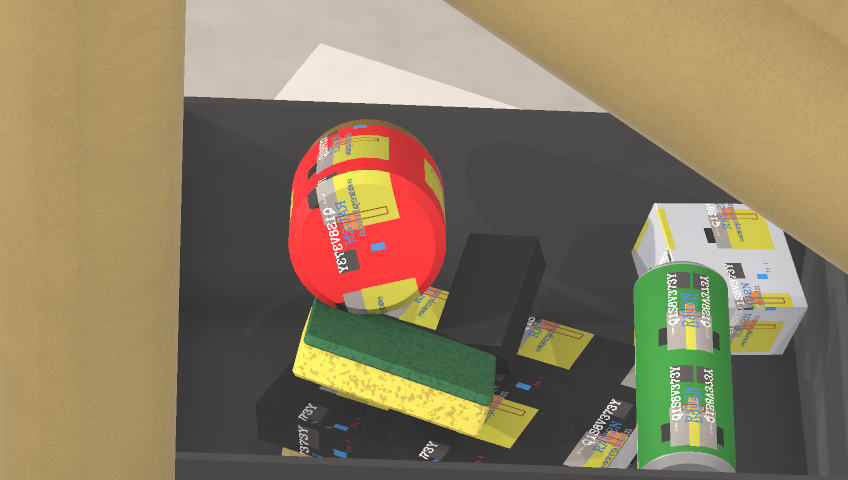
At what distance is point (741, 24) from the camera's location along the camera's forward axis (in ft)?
3.506

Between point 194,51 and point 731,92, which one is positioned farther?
point 194,51

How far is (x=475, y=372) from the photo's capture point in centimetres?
176.0

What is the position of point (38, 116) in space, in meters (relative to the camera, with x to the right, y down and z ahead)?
(-0.149, -0.048, 1.217)

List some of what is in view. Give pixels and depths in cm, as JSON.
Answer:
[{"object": "can", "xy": [683, 369], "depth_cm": 170.8}, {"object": "sponge", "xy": [397, 367], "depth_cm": 172.8}]

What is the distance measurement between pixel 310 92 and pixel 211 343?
0.259 meters

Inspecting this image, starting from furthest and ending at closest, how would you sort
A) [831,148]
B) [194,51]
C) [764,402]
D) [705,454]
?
[194,51] → [764,402] → [705,454] → [831,148]

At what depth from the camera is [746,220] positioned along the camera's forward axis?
1.846 m

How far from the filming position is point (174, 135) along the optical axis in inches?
49.41

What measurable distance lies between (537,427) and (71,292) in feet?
1.802

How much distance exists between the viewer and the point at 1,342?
1321 mm

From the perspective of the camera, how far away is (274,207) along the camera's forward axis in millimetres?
1921

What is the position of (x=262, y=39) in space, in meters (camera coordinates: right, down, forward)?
(-0.176, -0.219, 3.433)

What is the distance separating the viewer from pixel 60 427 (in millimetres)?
1333

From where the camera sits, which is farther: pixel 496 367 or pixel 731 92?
pixel 496 367

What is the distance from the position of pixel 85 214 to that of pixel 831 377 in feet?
2.211

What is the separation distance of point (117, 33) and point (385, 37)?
226.0 cm

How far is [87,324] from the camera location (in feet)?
4.234
